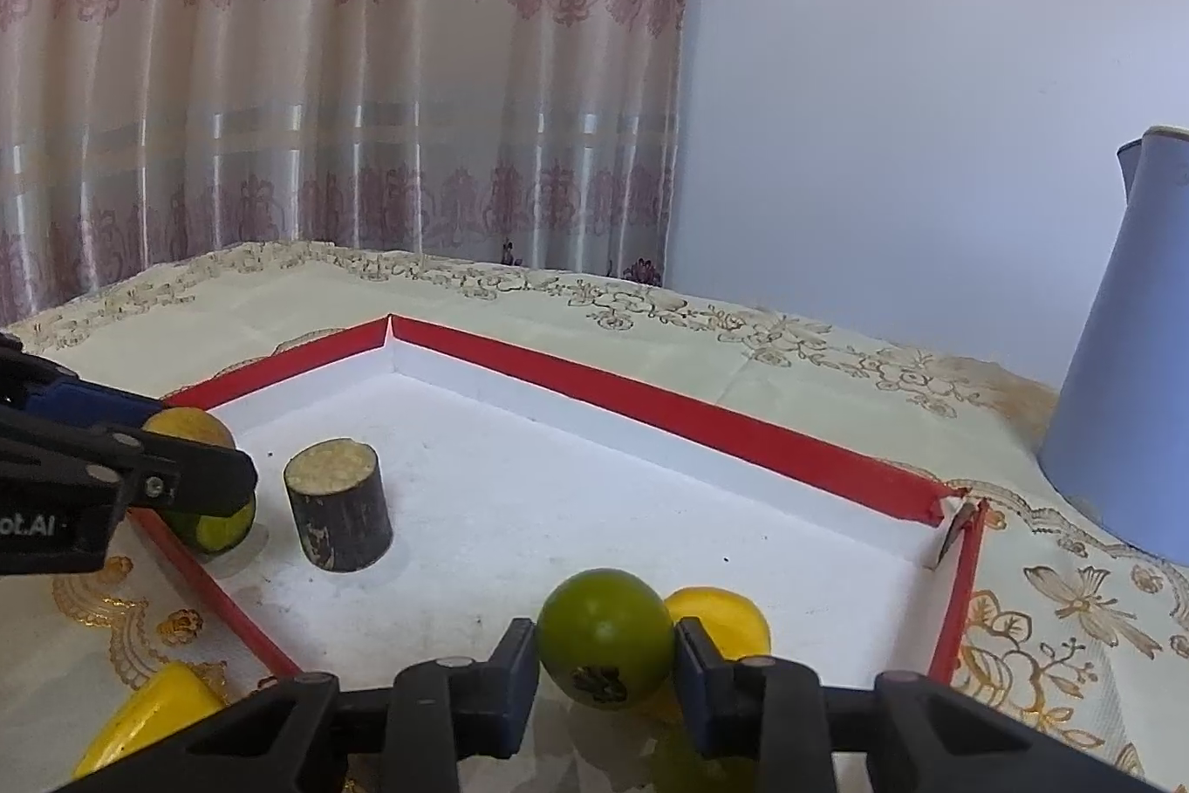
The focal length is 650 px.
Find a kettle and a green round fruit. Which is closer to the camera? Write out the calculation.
Kettle: pixel (1162, 444), depth ≈ 25.2 cm
Green round fruit: pixel (605, 637), depth ≈ 13.1 cm
Depths: 13.1 < 25.2
Closer: green round fruit
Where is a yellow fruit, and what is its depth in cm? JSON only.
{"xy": [174, 700], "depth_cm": 13.1}
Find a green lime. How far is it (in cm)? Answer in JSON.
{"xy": [687, 782], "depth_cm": 11.8}
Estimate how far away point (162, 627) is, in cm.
18.2
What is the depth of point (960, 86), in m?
0.763
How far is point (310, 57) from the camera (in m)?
0.732
